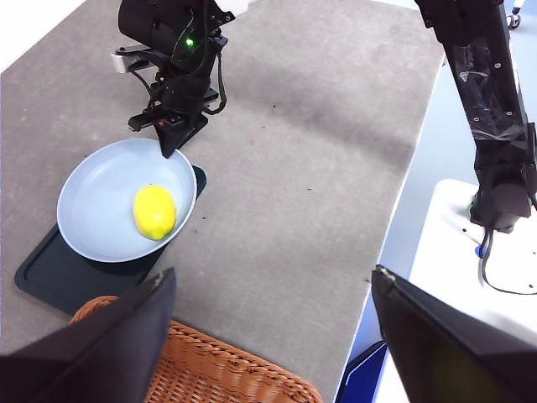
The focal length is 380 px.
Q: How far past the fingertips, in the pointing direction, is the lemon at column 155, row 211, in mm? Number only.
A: 357
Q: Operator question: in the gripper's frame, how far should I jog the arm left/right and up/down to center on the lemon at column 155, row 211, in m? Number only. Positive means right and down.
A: -0.159, 0.117
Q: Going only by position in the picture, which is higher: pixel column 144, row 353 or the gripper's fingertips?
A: the gripper's fingertips
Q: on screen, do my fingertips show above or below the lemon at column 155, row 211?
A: below
